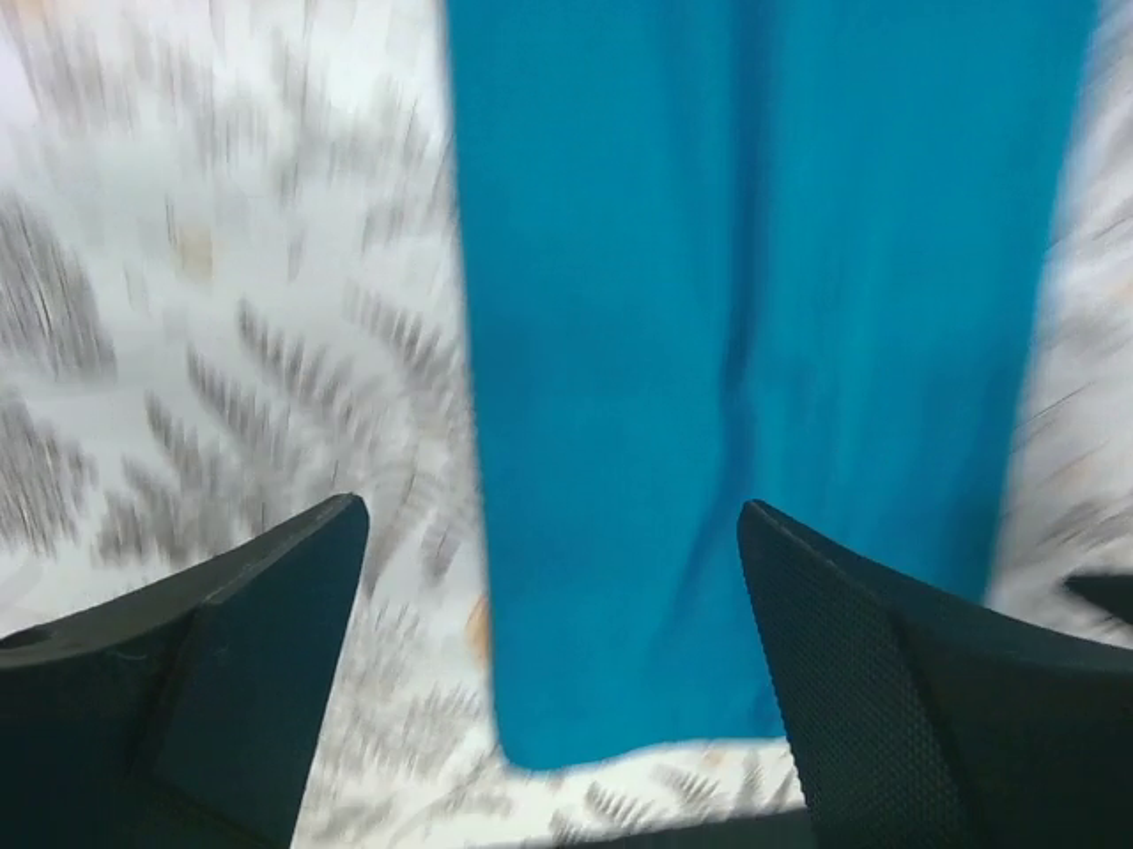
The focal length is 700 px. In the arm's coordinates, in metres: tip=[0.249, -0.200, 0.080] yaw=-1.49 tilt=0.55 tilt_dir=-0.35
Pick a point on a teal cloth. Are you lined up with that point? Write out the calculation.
Teal cloth: pixel (753, 220)
Going straight down, the gripper lands at: (492, 404)
Error right in the image ≈ 0.080 m
Error up in the image ≈ 0.054 m
Image right, in the arm's axes = (cos(yaw), sin(yaw)) = (cos(-1.49), sin(-1.49)) = (0.081, -0.997)
Image up, in the arm's axes = (-sin(yaw), cos(yaw)) = (0.997, 0.081)
Move = error right × image right + error up × image up = 0.080 × (0.081, -0.997) + 0.054 × (0.997, 0.081) = (0.060, -0.075) m
Target = tip + move = (0.249, -0.200) + (0.060, -0.075) = (0.309, -0.275) m
Distance to move = √(0.060² + (-0.075)²) = 0.096 m
Lined up (within 0.02 m)? 0.096 ≥ 0.02, so no
